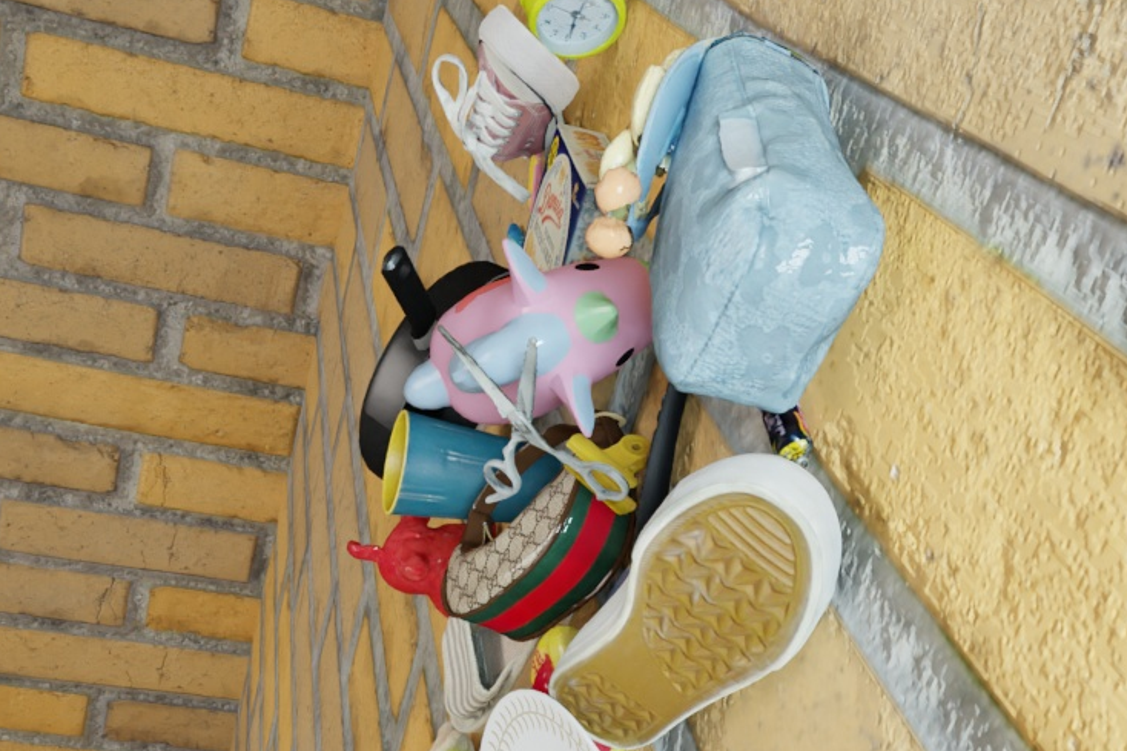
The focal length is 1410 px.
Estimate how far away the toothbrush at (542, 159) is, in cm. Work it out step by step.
Opposite edges: (567, 63), (530, 192)
Physical size across the line of sight ≈ 11.8 cm
Size in the image = √((567 − 530)² + (192 − 63)²) = 134 px
Depth = focal length × physical size / size in the image = 1410 × 11.8 / 134 = 124.2 cm
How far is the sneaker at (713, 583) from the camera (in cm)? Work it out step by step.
Opposite edges: (799, 463), (609, 747)
Physical size across the line of sight ≈ 16.3 cm
Size in the image = √((799 − 609)² + (747 − 463)²) = 342 px
Depth = focal length × physical size / size in the image = 1410 × 16.3 / 342 = 67.2 cm
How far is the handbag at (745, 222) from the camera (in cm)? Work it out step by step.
Opposite edges: (743, 32), (779, 412)
Physical size across the line of sight ≈ 17.8 cm
Size in the image = √((779 − 743)² + (412 − 32)²) = 382 px
Depth = focal length × physical size / size in the image = 1410 × 17.8 / 382 = 65.7 cm
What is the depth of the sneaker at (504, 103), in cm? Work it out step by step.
Opposite edges: (497, 6), (521, 202)
Physical size across the line of sight ≈ 15.5 cm
Size in the image = √((521 − 497)² + (202 − 6)²) = 197 px
Depth = focal length × physical size / size in the image = 1410 × 15.5 / 197 = 110.9 cm
